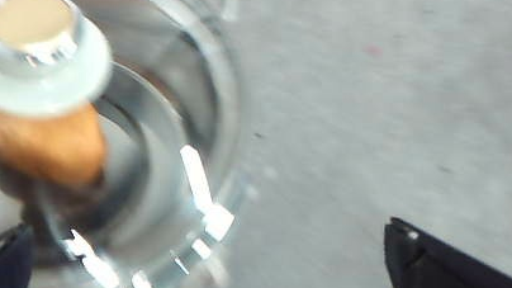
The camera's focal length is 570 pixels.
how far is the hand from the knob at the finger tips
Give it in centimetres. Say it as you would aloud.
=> seventeen centimetres
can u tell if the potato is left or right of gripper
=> left
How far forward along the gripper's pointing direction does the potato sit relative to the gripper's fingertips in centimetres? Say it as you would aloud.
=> twenty centimetres
